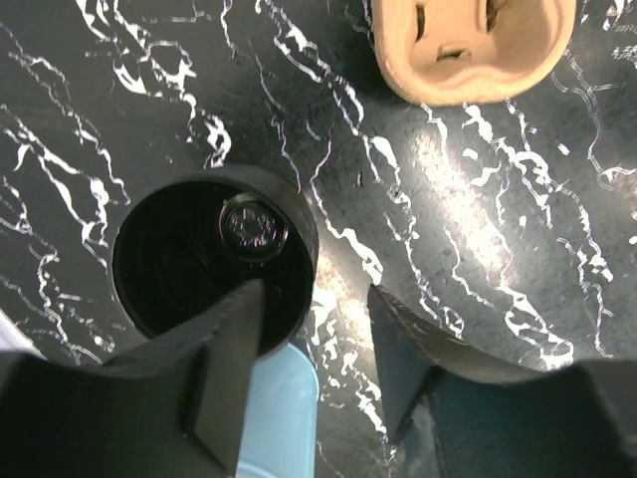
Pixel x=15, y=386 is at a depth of 3.3 centimeters.
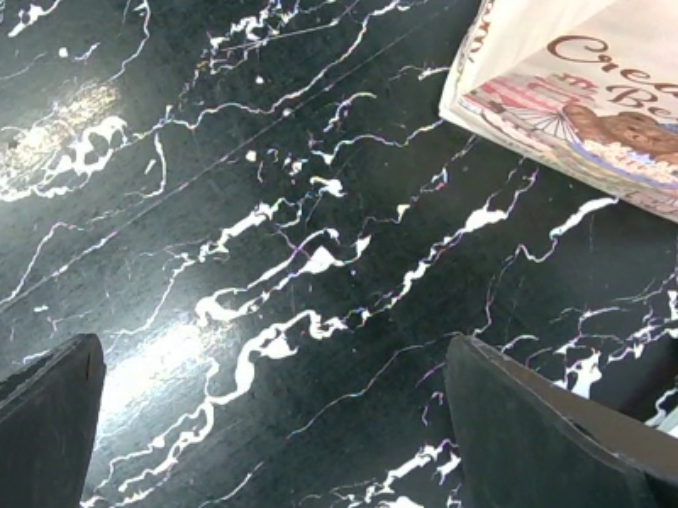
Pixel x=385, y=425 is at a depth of 43.6 centimeters.
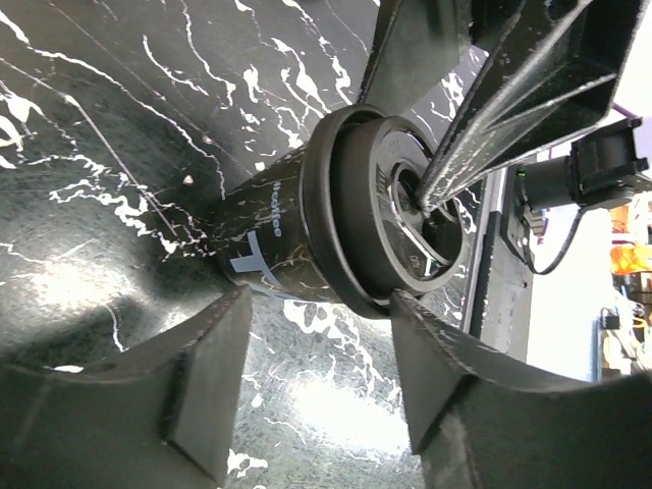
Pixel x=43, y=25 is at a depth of 17.0 centimeters.
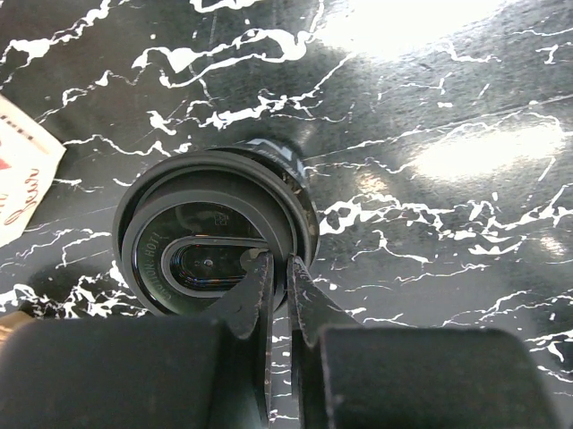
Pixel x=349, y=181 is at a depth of 26.0 centimeters.
